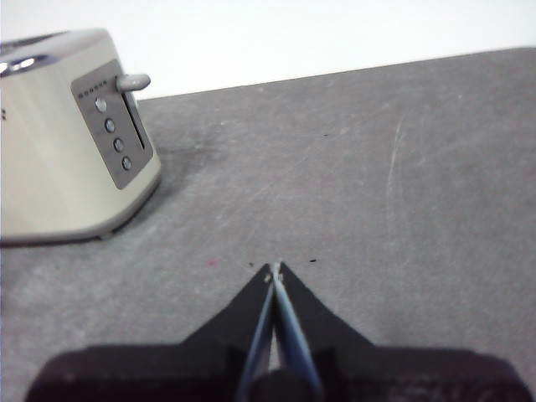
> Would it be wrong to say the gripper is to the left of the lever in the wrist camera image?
yes
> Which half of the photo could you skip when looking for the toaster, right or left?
right
